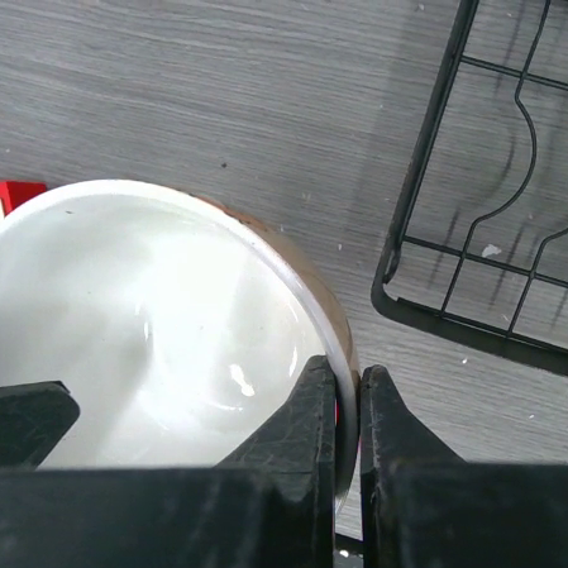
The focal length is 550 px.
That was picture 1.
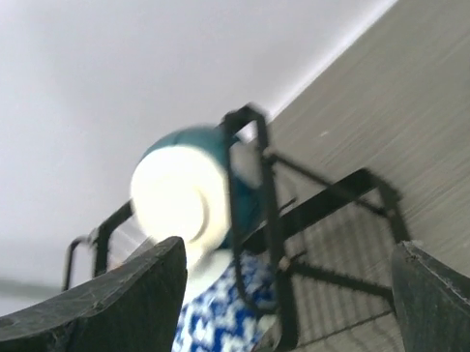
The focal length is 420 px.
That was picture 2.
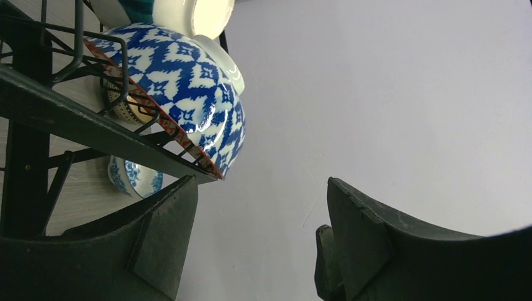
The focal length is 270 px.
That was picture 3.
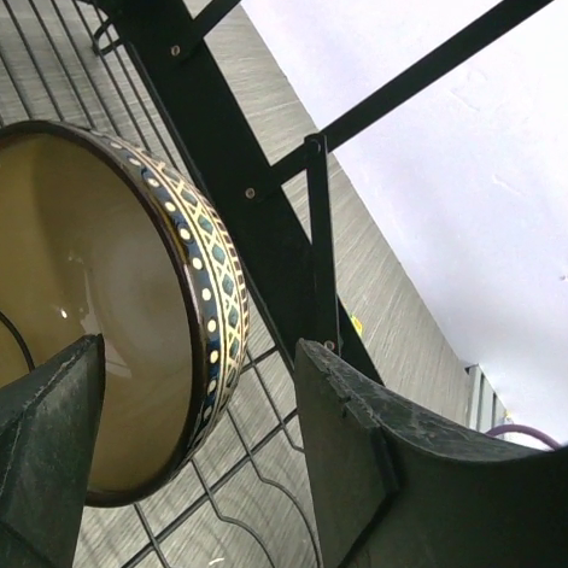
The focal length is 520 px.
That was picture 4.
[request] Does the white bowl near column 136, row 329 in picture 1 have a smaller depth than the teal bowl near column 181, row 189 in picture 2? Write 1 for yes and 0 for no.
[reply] 1
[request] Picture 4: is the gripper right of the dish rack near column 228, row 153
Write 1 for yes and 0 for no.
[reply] 0
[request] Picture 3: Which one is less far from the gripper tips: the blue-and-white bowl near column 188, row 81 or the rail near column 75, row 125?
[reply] The blue-and-white bowl
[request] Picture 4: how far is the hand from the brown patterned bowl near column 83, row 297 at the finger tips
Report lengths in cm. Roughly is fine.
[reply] About 6 centimetres
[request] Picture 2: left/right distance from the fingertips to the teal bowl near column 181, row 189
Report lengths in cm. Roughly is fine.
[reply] 8 centimetres to the left
